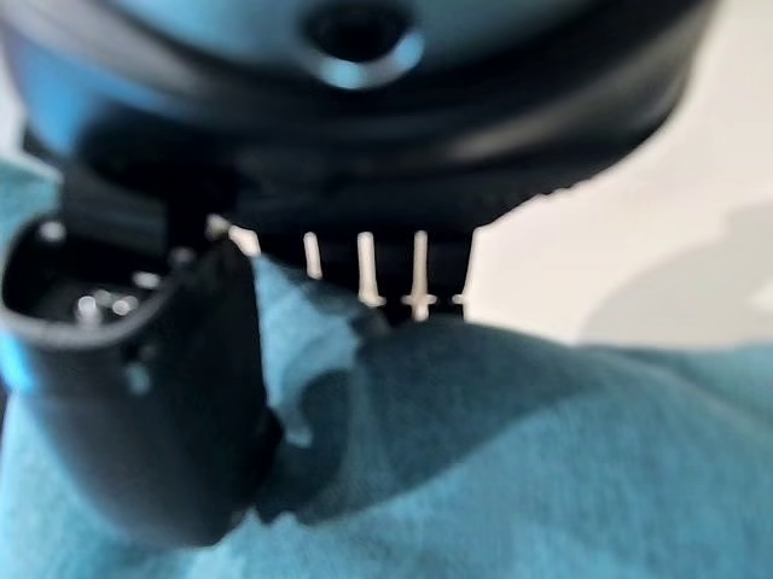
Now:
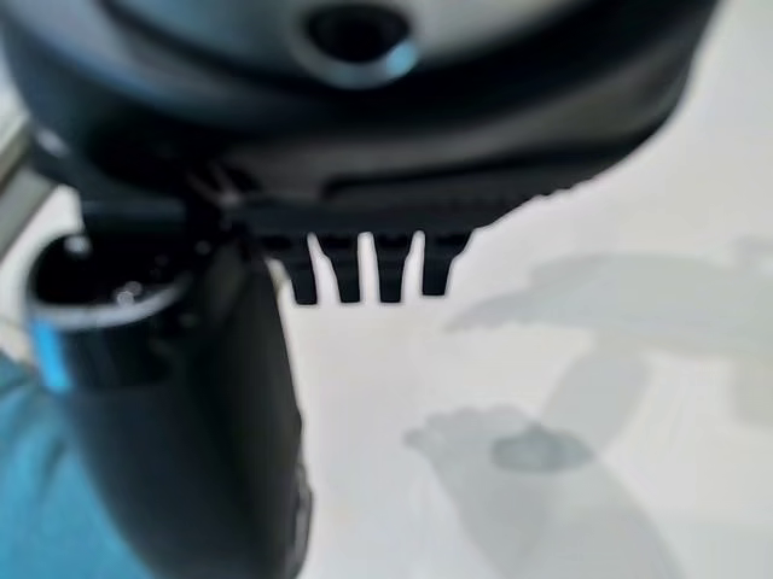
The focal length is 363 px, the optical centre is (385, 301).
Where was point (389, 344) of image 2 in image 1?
[615, 241]
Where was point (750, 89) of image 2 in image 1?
out of view
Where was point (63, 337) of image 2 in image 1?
moved
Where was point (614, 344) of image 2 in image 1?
out of view
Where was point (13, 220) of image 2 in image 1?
hidden
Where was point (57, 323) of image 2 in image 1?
moved
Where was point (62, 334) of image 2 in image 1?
moved
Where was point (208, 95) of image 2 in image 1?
on the gripper
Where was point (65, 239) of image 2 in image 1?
on the gripper
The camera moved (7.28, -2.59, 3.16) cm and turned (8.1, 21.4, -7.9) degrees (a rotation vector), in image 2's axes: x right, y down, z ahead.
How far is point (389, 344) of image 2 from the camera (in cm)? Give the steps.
In image 1: (615, 241)
Lens distortion: small
Corrected for the turn = (615, 241) rotated by (-8.1, -21.4, 7.9) degrees = (456, 317)
Shift in x = 456 - 389 = 67 px
Pixels from centre = 456 - 385 = 71 px
Depth = (focal length * move right - pixels from centre * move ahead) / shift = (363 * 7.28 - 71 * 3.16) / 67 = (2642.64 - 224.36) / 67 = 2418.28 / 67 = 36.1 cm
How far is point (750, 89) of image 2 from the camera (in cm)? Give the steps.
In image 1: out of view, so can't triangulate
Estimated depth ≈ 26.0 cm
